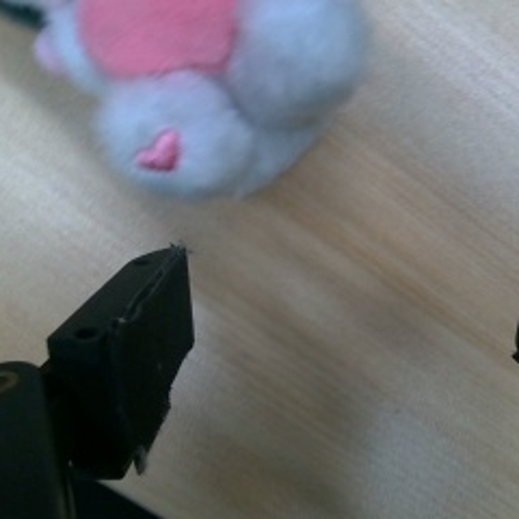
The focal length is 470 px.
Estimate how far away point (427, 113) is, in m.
0.124
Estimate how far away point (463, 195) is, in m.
0.127
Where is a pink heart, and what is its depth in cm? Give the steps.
Position in the image: (148, 37)
Edge pixels: (83, 38), (232, 38)
Size in pixels = 232 - 83 = 149 px
Real size ≈ 2.3 cm
Distance from the camera = focal length * real size / size in pixels = 470 * 2.3 / 149 = 7.3 cm
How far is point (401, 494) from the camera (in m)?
0.137
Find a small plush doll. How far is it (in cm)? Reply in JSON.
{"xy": [221, 78], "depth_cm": 7.5}
